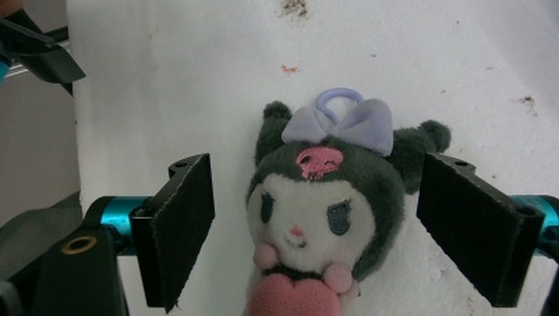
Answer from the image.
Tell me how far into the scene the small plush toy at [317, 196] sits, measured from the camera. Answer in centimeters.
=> The z-distance from the camera to the small plush toy at [317, 196] is 10.5cm.
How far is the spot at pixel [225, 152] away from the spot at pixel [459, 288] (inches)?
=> Measured point to point, the spot at pixel [225, 152] and the spot at pixel [459, 288] are 5.4in apart.
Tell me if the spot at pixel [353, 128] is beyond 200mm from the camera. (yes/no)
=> no
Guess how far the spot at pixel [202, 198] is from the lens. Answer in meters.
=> The spot at pixel [202, 198] sits 0.094m from the camera.
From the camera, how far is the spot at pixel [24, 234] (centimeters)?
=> The spot at pixel [24, 234] lies at roughly 24.5cm from the camera.
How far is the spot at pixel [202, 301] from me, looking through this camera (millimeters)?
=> The spot at pixel [202, 301] has a depth from the camera of 148mm.
